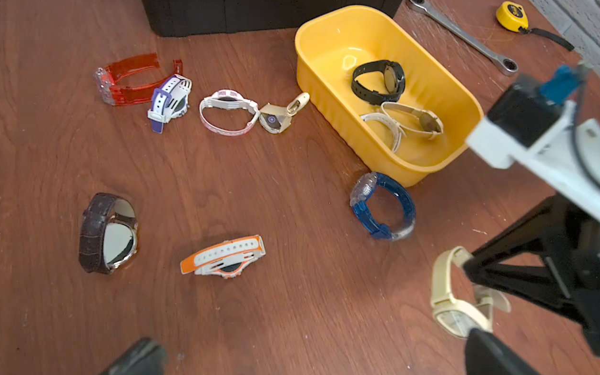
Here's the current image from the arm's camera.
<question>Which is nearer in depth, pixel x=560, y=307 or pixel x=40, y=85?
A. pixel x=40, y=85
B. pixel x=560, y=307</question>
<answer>B</answer>
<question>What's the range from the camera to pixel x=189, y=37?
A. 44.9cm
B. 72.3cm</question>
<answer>A</answer>
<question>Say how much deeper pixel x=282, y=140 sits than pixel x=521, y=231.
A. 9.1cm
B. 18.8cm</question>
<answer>B</answer>
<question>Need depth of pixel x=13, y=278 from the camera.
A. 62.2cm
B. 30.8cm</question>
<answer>B</answer>
